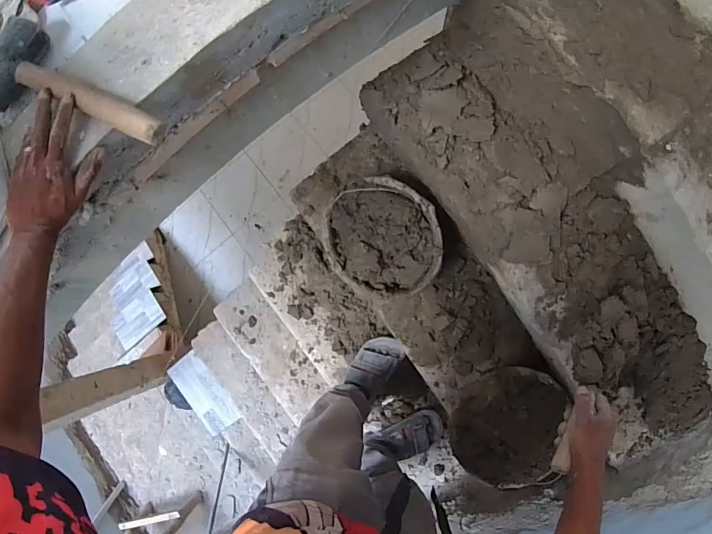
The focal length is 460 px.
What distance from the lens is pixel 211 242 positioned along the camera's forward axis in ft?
11.637

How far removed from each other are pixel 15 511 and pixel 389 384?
1157mm

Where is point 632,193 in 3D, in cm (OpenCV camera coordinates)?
(48.4, -14.3, 68.6)

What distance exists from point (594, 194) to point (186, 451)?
95.55 inches

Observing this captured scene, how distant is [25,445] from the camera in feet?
0.797

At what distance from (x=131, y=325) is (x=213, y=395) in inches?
39.10

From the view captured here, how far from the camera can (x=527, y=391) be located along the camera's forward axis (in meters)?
0.793

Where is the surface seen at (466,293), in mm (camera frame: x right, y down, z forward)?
(247, 56, 992)

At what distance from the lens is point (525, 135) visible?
0.744 metres

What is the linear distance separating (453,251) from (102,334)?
277.7 cm

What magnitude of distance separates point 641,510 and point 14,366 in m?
0.853

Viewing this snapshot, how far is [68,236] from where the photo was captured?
543 millimetres

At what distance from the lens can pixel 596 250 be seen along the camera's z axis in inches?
29.21

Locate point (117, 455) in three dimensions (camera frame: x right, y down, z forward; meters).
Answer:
(-1.517, 1.164, 2.409)

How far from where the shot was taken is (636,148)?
1.927 ft

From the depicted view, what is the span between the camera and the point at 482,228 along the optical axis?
0.766 m

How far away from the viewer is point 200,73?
0.444 m

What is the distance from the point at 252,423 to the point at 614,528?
61.65 inches
